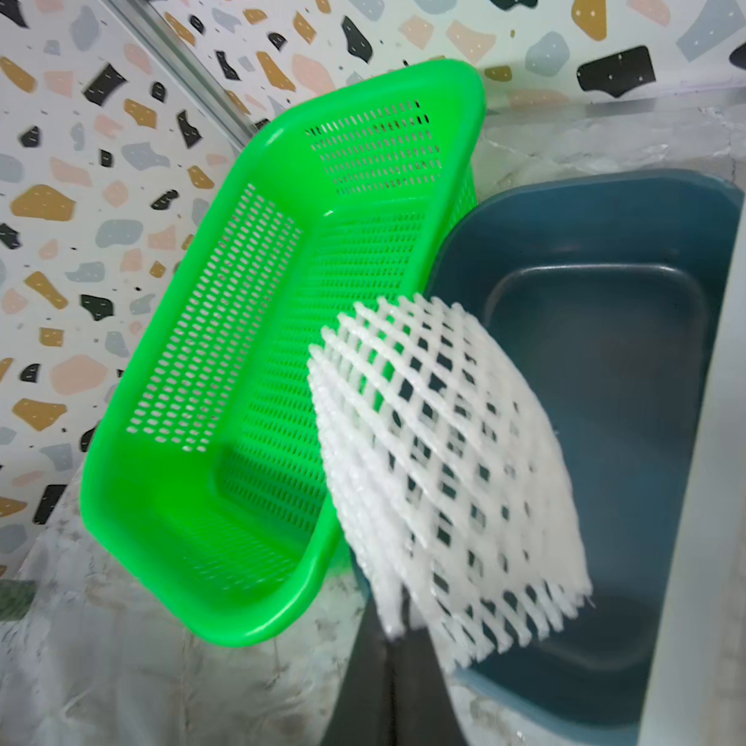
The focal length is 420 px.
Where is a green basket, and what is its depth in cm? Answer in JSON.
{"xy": [345, 195], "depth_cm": 43.3}
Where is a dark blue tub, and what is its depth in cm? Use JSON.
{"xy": [585, 268], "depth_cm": 28.0}
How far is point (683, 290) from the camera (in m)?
0.246
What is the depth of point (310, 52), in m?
0.466
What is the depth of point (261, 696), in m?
0.288
